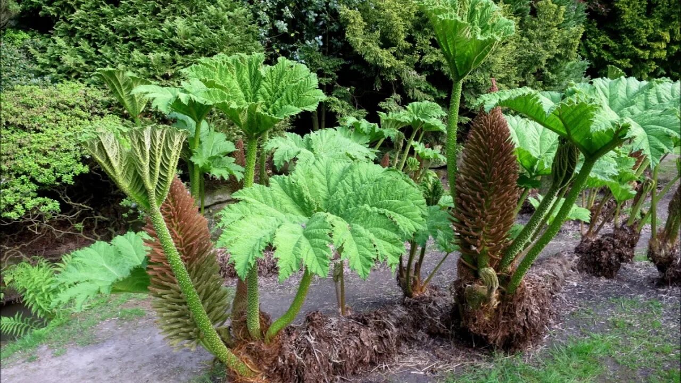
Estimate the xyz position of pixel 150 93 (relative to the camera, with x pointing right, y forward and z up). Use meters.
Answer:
(-0.93, 1.93, 0.48)

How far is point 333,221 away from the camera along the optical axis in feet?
5.03

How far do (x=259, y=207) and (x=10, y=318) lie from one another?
3.17 meters

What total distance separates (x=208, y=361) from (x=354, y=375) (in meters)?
0.79

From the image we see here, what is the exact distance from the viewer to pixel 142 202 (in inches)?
58.6

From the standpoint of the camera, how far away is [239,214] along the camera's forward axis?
5.14ft

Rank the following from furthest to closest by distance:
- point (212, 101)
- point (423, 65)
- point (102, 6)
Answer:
point (423, 65) → point (102, 6) → point (212, 101)

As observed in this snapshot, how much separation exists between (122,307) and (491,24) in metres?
3.51

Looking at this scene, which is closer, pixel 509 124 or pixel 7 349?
pixel 509 124

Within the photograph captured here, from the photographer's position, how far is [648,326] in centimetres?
253

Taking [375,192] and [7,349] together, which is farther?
[7,349]

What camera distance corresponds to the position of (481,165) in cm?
197

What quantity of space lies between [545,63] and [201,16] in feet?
22.0

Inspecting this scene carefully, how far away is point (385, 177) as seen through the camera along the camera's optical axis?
5.64 feet

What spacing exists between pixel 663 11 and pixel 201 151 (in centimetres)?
1228

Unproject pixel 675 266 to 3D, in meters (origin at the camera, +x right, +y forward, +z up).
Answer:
(2.55, 3.00, -0.57)

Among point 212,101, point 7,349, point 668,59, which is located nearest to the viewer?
point 212,101

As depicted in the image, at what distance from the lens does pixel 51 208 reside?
405 cm

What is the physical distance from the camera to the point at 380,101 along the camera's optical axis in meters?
6.40

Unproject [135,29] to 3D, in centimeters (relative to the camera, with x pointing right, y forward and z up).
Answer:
(-261, 501, 206)

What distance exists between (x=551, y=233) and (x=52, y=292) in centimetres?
378

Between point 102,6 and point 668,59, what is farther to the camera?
point 668,59

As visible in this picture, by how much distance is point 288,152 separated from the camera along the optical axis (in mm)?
2537
